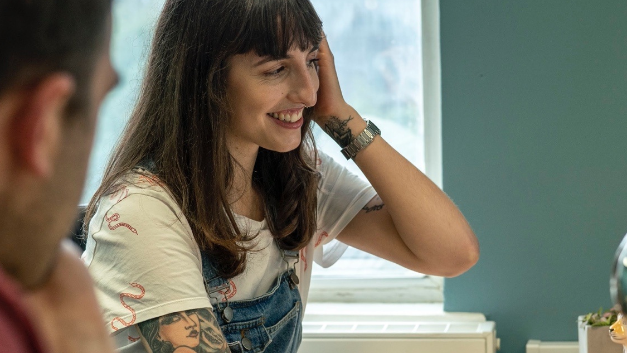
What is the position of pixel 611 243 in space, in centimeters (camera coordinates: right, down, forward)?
(68, 15, 203)

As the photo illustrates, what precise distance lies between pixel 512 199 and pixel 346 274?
490 millimetres

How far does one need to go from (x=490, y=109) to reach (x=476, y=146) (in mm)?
91

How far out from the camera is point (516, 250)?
2.05 meters

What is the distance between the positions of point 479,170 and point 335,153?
15.3 inches

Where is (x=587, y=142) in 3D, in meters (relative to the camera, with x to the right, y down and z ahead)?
(0.62, -0.08, 2.01)

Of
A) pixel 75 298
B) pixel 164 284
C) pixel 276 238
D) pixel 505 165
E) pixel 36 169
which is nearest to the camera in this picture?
pixel 36 169

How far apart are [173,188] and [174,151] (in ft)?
0.21

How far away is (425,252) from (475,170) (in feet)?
1.25

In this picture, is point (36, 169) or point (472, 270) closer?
point (36, 169)

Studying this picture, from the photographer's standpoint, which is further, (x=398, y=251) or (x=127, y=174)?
(x=398, y=251)

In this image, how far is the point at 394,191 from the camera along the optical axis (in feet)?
5.54

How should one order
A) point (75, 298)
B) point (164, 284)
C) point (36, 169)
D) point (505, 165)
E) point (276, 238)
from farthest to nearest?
point (505, 165) > point (276, 238) > point (164, 284) > point (75, 298) > point (36, 169)

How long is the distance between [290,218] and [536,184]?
688mm

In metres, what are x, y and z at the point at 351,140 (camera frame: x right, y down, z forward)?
(0.07, -0.07, 1.69)

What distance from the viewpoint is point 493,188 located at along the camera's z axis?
204cm

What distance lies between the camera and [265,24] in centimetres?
147

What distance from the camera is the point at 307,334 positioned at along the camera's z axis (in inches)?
82.0

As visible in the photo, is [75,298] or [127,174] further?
[127,174]

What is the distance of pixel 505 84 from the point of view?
202cm

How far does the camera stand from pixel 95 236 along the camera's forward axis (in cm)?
139

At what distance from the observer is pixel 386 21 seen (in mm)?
2184

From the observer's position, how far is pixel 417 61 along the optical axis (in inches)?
85.9
